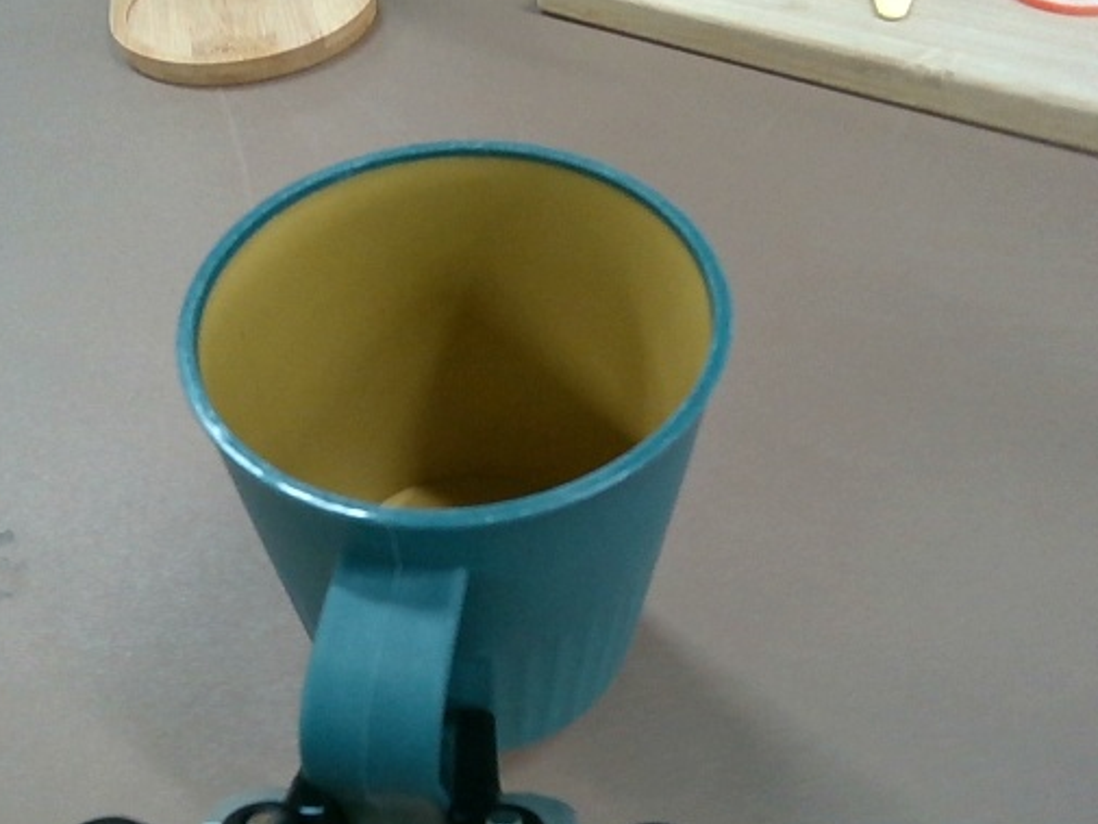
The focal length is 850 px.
Operator: Real-world size check: the handle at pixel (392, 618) or the cup, which is smaller?
Robot: The handle
Operator: with the handle as reference, is the cup up or down in the image
Robot: Up
Operator: With respect to the cup, where is the handle in depth from the camera: farther or closer?
Robot: Closer
